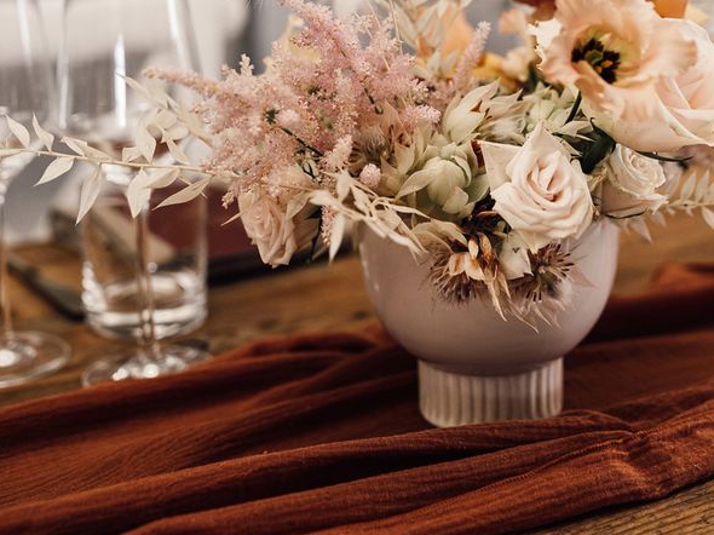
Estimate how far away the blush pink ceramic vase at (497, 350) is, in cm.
79.2
